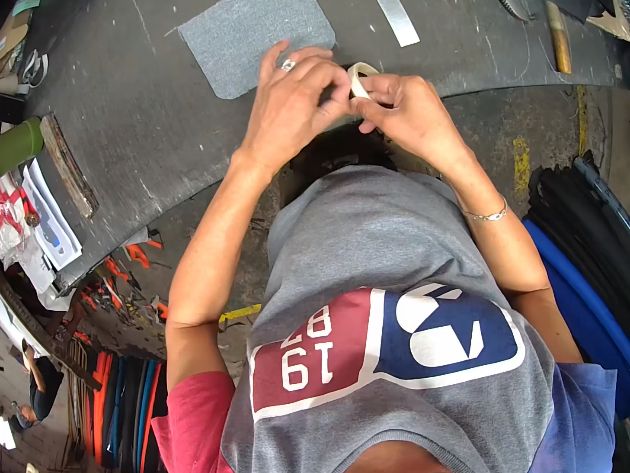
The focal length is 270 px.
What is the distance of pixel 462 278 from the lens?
0.765ft

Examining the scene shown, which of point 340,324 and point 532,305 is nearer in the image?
point 340,324

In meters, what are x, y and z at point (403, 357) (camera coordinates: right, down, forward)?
(0.068, 0.093, 0.183)

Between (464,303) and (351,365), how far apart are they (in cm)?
10.5

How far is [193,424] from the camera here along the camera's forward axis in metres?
0.18

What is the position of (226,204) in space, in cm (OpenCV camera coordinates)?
(-9.7, -3.6, 28.0)

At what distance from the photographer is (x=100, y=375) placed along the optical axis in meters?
2.18

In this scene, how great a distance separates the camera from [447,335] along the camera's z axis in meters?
0.17

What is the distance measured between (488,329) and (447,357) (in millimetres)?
41

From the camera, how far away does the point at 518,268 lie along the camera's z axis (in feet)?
0.83

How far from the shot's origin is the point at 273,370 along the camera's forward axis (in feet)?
0.62

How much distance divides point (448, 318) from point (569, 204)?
5.839 feet

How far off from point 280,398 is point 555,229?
6.301ft

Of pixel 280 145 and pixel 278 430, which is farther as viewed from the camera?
pixel 280 145

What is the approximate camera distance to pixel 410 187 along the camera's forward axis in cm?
29.3

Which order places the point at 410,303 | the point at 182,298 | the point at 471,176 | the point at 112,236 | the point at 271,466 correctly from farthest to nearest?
the point at 112,236 → the point at 182,298 → the point at 471,176 → the point at 410,303 → the point at 271,466

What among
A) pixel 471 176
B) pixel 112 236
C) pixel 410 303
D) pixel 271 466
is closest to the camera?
pixel 271 466

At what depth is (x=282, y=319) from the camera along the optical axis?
0.923 ft

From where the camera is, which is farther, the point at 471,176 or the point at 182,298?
the point at 182,298

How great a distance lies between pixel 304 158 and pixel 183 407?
70.3 cm

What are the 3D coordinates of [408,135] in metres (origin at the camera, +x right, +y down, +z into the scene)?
(0.088, -0.099, 0.234)

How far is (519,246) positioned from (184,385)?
402 mm

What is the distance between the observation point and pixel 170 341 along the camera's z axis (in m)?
0.27
